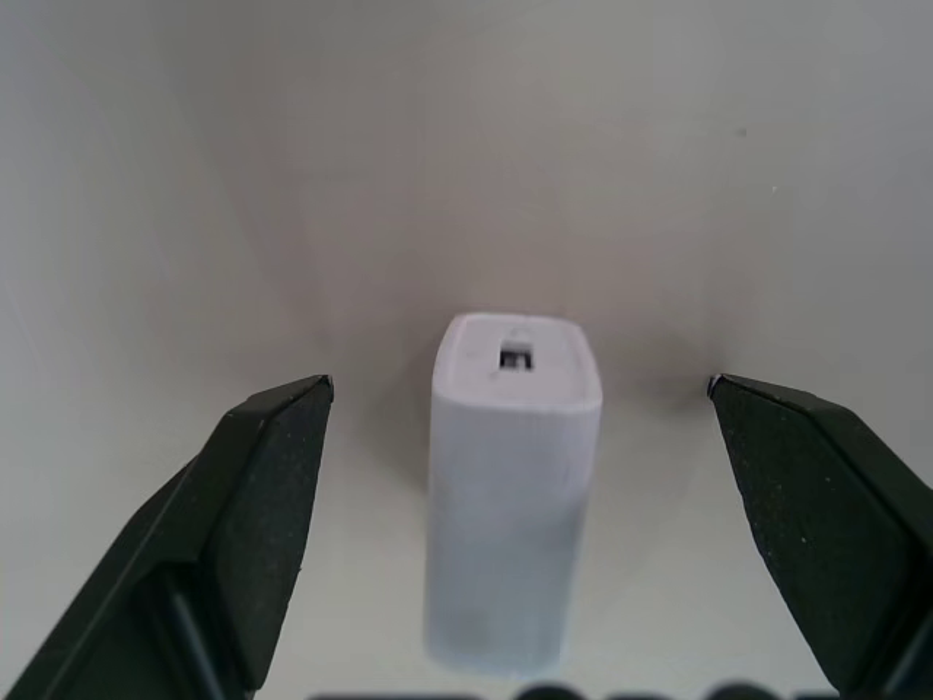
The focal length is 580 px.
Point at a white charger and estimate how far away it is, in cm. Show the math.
Location: (515, 496)
Opposite edges: (429, 485), (586, 502)
Apparent size = √((586 − 429)² + (502 − 485)²) = 158 px
True size ≈ 2.3 cm
Depth = focal length × true size / apparent size = 580 × 2.3 / 158 = 8.4 cm
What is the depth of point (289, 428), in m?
0.082
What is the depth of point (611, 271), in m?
0.098
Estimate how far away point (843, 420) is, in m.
0.074
